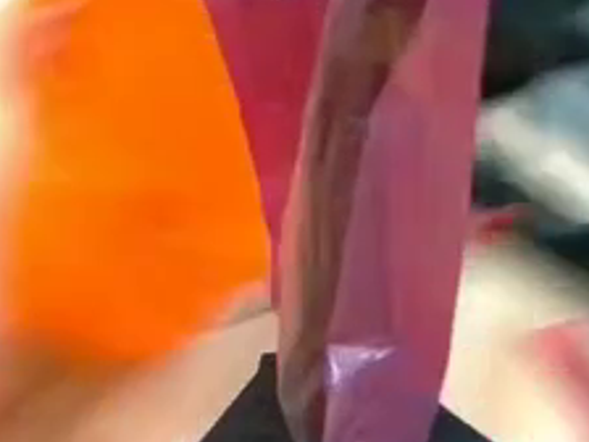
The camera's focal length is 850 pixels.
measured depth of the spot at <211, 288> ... 315 mm
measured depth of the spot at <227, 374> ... 435 mm
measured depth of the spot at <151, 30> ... 402 mm
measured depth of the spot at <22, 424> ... 360 mm
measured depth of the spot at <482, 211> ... 632 mm
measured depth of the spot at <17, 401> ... 366 mm
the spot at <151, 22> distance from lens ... 399 mm
